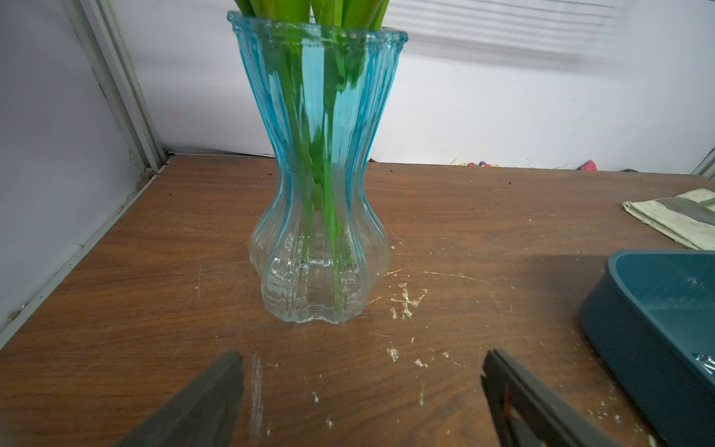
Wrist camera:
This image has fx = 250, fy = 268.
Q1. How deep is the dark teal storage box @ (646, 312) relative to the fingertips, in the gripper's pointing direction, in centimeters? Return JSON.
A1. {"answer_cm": 7.0}

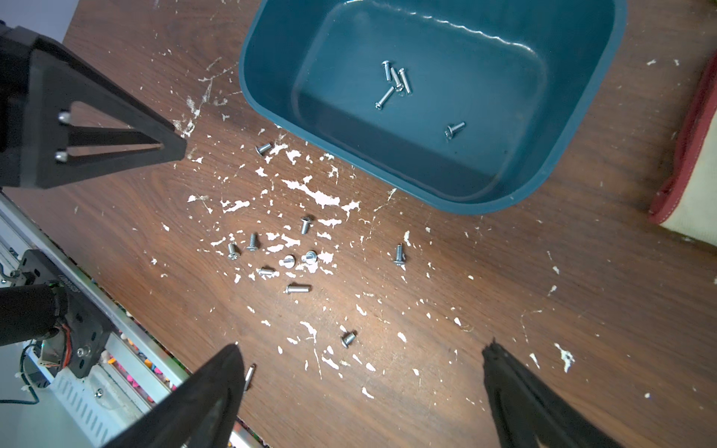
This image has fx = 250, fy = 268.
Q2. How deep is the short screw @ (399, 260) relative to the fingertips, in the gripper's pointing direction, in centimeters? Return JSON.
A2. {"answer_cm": 11.7}

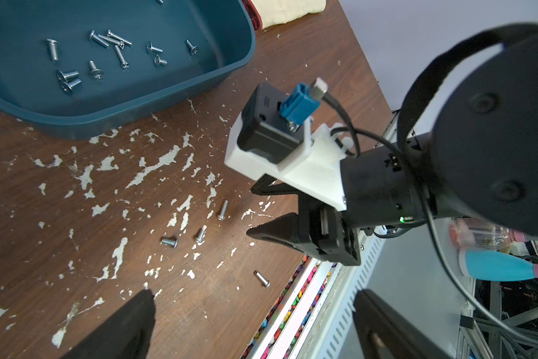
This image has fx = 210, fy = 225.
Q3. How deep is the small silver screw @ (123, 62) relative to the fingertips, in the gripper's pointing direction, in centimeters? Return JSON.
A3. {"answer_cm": 18.6}

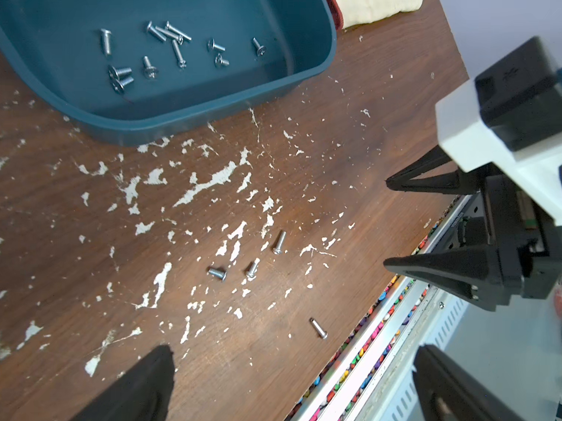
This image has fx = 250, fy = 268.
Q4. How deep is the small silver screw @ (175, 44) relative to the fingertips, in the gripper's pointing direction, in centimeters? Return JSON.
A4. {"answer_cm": 20.5}

